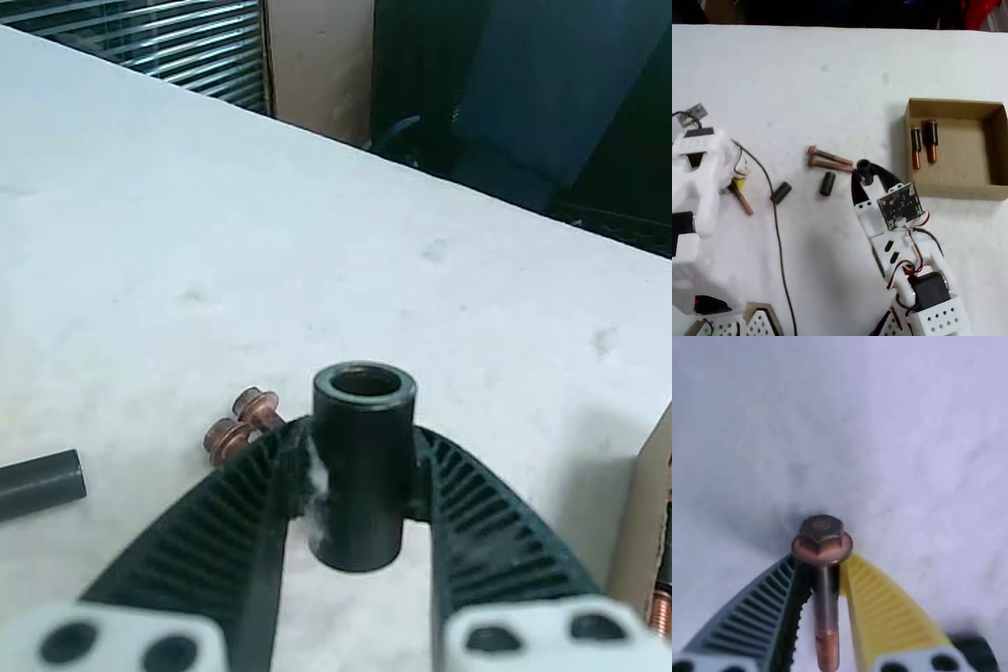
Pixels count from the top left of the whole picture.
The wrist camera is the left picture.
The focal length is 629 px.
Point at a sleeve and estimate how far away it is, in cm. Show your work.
Location: (366, 490)
Edges: (353, 571), (369, 361)
Size in the image = sqrt((369 - 353)**2 + (571 - 361)**2) = 211 px
Physical size ~ 4.3 cm
Distance from the camera = focal length * physical size / size in the image = 629 * 4.3 / 211 = 12.8 cm
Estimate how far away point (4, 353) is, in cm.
27.4
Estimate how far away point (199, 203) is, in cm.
39.6
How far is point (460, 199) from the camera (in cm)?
45.6
